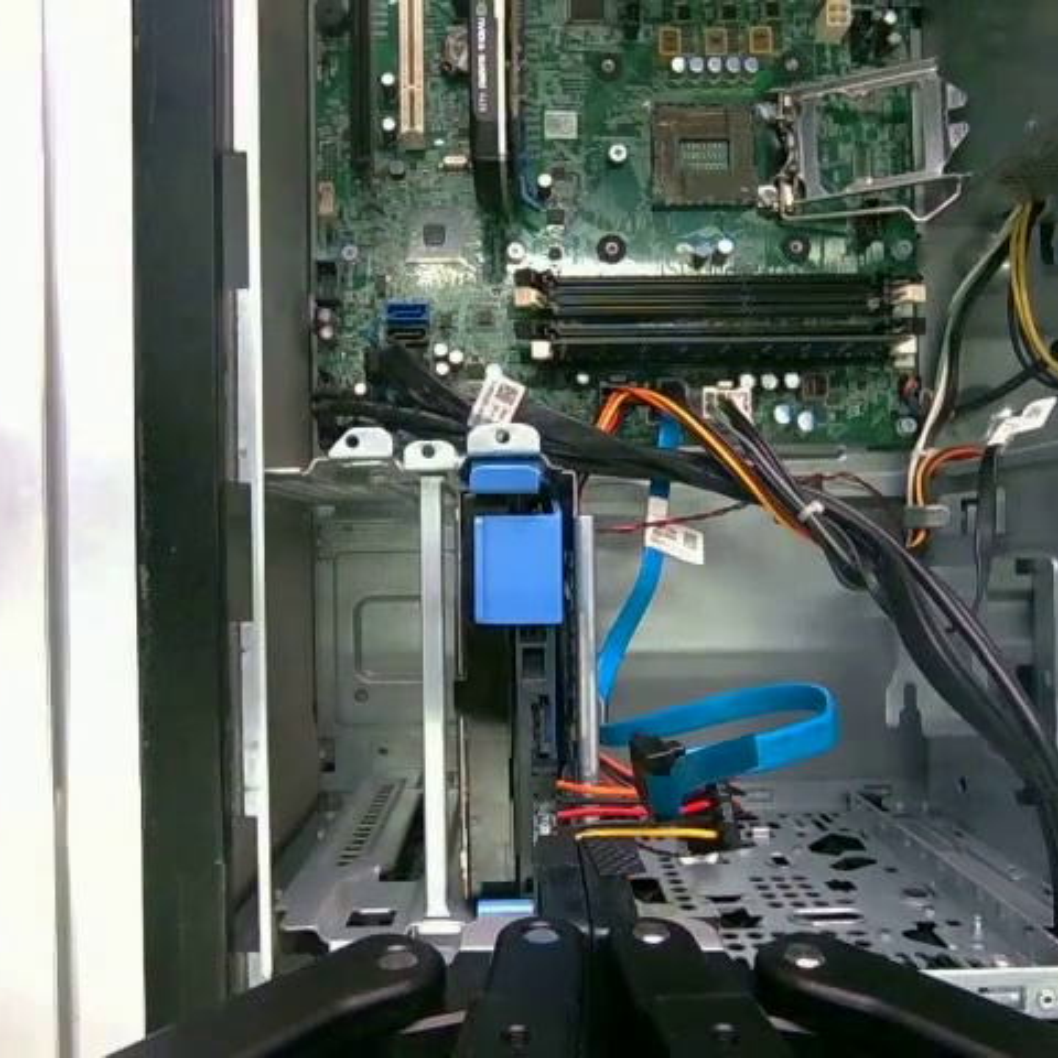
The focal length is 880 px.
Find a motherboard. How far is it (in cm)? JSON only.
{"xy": [569, 188], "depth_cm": 35.3}
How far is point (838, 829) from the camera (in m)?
0.334
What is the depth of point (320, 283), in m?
0.347
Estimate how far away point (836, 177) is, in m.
0.353
